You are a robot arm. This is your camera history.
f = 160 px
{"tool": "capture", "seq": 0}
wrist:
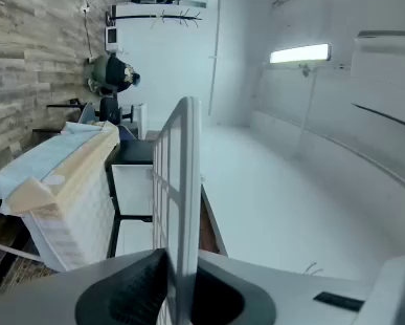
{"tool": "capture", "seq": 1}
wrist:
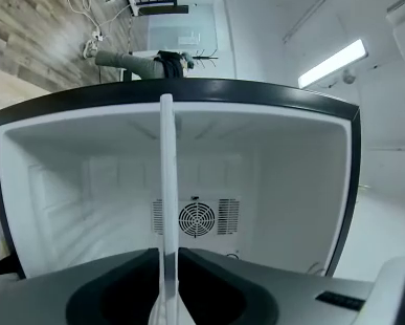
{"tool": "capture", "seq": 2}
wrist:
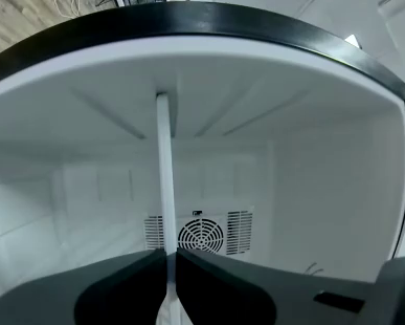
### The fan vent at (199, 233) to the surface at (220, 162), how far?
approximately 0.13 m

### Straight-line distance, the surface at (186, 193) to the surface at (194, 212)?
approximately 0.04 m

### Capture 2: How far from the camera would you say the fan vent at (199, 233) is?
approximately 0.27 m

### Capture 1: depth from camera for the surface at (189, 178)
approximately 0.34 m

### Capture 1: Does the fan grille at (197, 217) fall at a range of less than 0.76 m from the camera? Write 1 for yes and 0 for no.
1

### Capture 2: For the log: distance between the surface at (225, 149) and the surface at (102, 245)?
approximately 0.30 m

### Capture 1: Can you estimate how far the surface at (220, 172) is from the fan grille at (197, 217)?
approximately 0.11 m

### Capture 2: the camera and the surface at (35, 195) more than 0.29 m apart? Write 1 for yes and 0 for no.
0

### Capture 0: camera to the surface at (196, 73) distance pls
approximately 3.08 m

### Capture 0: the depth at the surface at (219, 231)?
approximately 0.98 m

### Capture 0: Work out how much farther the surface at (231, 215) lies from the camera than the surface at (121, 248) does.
approximately 0.38 m

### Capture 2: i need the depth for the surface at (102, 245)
approximately 0.24 m

